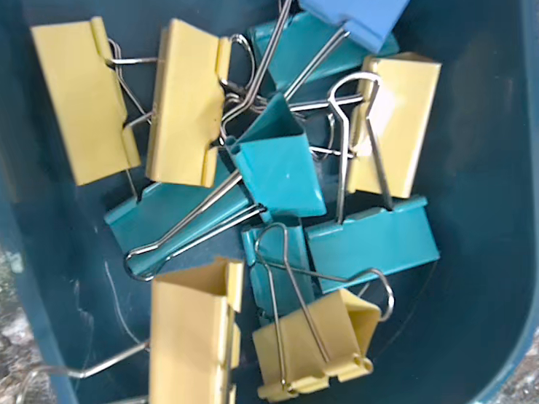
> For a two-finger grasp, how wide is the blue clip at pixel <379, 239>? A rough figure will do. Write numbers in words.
twenty-four millimetres
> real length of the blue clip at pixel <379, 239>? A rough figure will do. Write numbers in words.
fifty-one millimetres
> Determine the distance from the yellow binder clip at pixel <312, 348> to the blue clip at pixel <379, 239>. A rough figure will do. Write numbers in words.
fifty-four millimetres
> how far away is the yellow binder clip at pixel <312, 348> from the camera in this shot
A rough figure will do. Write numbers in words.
one hundred seventy-seven millimetres
